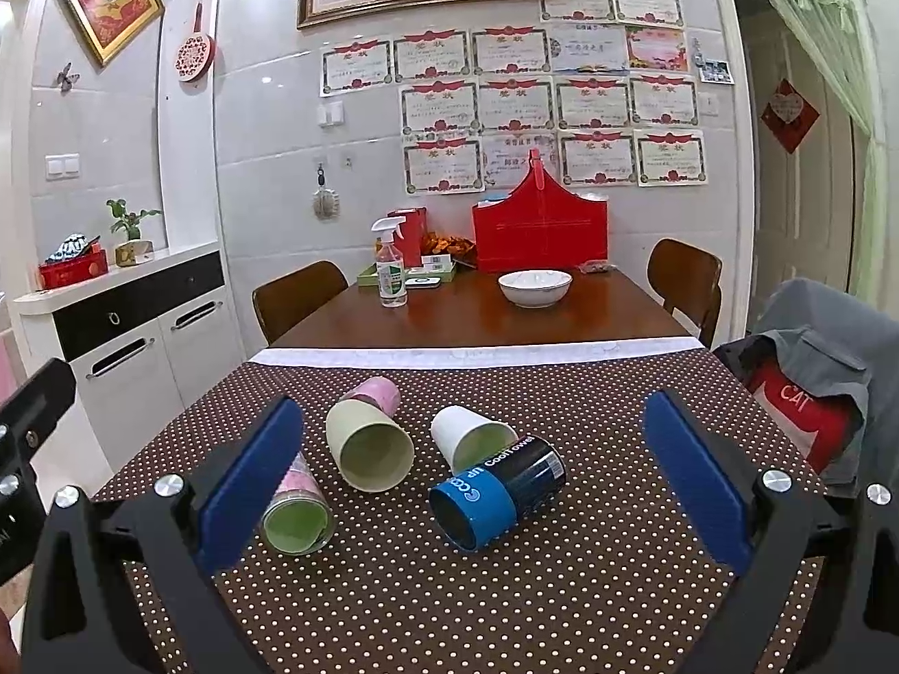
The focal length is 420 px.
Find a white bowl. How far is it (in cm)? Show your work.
Pixel: (535, 288)
Endpoints: (500, 289), (568, 289)
Size in the image = 568 - 500 = 68 px
Physical size: about 15.3 cm
Depth = focal length * physical size / size in the image = 420 * 15.3 / 68 = 94.5 cm
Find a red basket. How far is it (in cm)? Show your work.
Pixel: (541, 226)
Endpoints: (471, 214), (606, 207)
Size in the image = sqrt((606 - 471)^2 + (214 - 207)^2) = 135 px
Physical size: about 42.5 cm
Depth = focal length * physical size / size in the image = 420 * 42.5 / 135 = 132.2 cm
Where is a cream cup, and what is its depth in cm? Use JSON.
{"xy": [369, 446], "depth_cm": 41.8}
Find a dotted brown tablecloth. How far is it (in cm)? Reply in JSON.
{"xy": [438, 627], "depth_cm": 23.3}
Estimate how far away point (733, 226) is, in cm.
143.6
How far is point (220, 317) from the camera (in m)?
1.552
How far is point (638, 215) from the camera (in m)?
1.458
